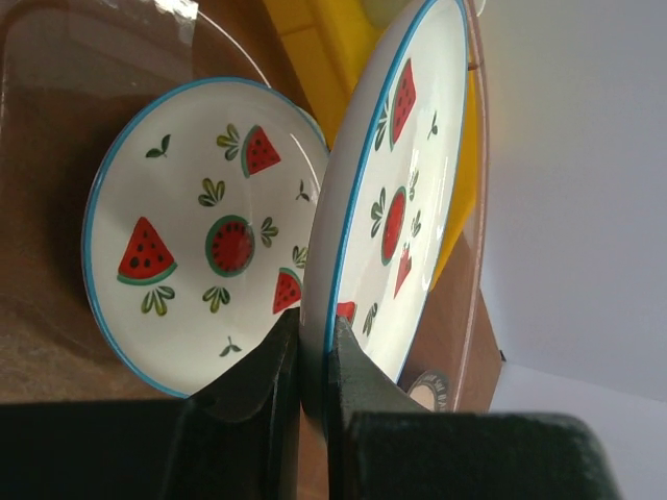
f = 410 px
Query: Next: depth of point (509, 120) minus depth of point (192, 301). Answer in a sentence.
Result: The range offset of point (509, 120) beyond point (192, 301) is 294 mm.
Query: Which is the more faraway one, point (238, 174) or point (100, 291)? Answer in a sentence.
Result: Checking point (238, 174) against point (100, 291), the farther from the camera turns out to be point (238, 174).
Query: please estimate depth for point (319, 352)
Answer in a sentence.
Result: The camera sees point (319, 352) at a depth of 104 mm.
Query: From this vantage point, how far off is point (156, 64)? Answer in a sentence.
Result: The camera sees point (156, 64) at a depth of 251 mm.
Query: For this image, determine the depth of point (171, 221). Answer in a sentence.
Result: The distance between the lens and point (171, 221) is 230 mm.
